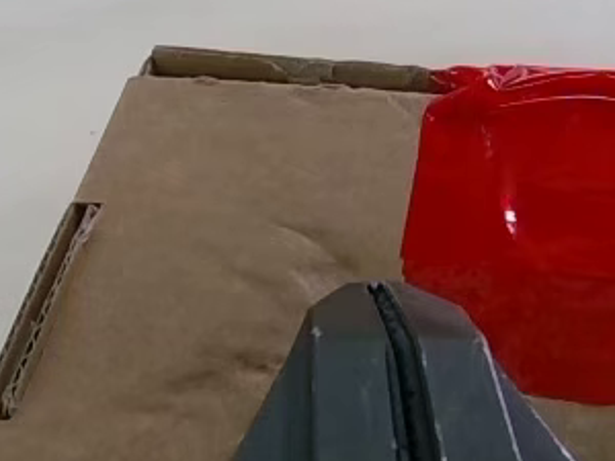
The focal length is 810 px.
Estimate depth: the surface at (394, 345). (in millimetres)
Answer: 74 mm
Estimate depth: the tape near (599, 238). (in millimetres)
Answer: 109 mm
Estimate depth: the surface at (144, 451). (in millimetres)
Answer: 95 mm
